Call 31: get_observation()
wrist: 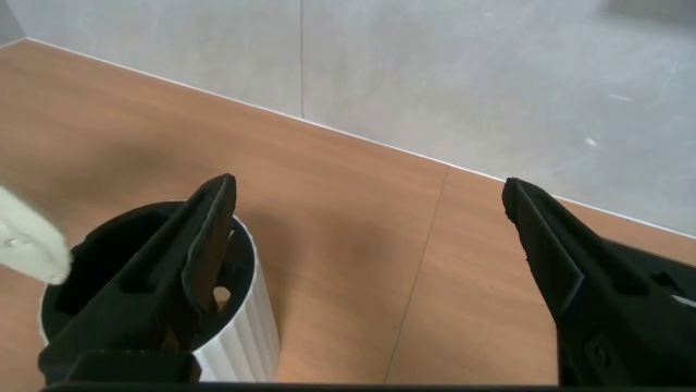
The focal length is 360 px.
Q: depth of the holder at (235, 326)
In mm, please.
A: 239
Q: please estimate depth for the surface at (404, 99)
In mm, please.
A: 631
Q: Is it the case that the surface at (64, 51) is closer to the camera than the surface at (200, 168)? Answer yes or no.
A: No
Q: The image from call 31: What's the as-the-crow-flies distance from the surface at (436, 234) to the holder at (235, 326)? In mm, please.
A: 382
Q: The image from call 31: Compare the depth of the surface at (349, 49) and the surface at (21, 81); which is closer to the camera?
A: surface at (349, 49)
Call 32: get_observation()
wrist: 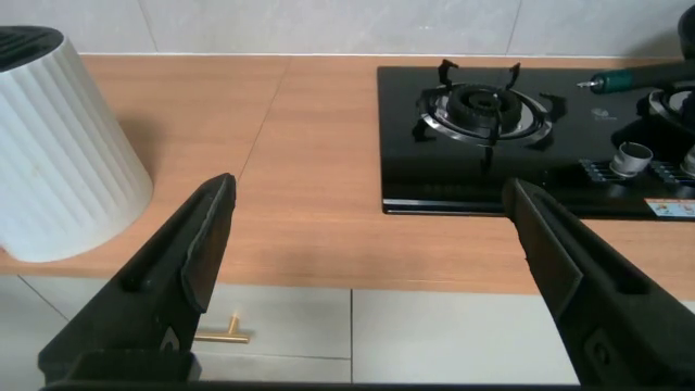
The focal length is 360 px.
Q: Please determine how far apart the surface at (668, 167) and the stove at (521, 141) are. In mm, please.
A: 183
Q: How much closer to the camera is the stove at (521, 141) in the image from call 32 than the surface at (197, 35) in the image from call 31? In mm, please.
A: 215
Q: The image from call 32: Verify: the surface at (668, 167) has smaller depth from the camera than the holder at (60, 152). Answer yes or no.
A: No
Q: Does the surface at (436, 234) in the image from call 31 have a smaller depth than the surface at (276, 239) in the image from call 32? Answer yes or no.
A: No
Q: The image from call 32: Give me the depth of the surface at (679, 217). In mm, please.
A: 400
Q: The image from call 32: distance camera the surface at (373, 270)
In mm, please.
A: 353
